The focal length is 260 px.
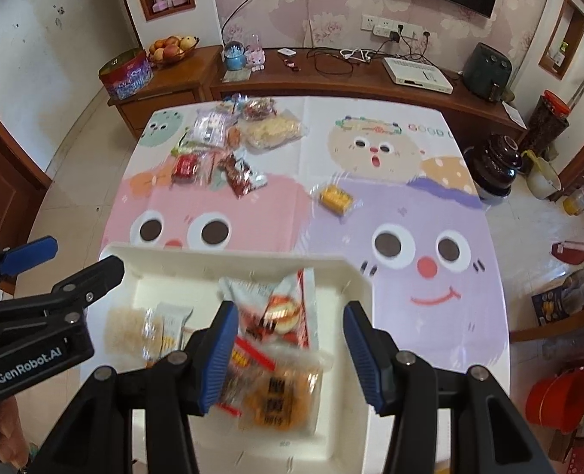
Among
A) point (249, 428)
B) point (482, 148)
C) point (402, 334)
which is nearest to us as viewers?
point (249, 428)

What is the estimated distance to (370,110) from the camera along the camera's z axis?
0.471 m

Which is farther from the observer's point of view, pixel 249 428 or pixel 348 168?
pixel 348 168

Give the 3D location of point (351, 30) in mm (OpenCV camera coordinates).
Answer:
(313, -1085, 1039)

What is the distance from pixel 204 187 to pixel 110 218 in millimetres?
186

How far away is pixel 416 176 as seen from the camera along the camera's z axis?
396 mm

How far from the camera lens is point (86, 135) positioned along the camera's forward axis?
1512 millimetres

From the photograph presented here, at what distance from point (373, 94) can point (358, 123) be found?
29.59 inches

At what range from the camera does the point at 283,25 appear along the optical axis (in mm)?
1040

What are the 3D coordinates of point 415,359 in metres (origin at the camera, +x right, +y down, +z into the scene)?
(0.039, 0.039, 0.070)

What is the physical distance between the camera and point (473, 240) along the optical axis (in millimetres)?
343

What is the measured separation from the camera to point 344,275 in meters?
0.280

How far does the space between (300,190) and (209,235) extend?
148 mm

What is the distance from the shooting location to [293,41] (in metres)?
1.134

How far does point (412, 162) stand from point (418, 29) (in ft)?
3.954

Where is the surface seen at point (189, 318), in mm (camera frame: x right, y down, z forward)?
(-131, 104, 307)

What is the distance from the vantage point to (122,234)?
366 millimetres

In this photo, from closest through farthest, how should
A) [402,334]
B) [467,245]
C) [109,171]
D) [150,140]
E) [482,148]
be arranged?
1. [402,334]
2. [467,245]
3. [150,140]
4. [482,148]
5. [109,171]

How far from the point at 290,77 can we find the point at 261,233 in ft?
3.174

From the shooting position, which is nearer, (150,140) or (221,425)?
(221,425)

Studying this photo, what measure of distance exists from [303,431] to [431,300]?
22.8 cm

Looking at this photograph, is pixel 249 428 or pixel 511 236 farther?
pixel 511 236

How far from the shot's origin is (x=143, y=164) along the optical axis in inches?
16.88
